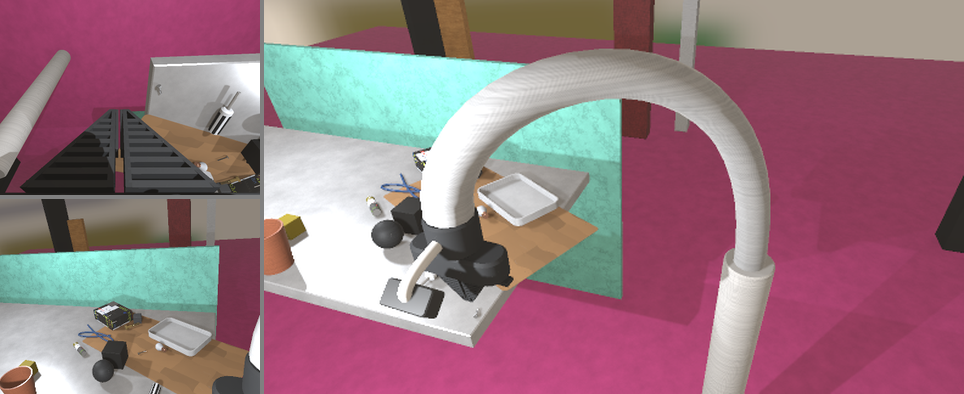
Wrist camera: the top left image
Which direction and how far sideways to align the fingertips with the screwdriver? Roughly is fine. right 0.18m
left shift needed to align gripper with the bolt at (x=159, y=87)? no
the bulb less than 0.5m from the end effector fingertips yes
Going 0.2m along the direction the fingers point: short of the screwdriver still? no
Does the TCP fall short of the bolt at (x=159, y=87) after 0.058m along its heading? yes
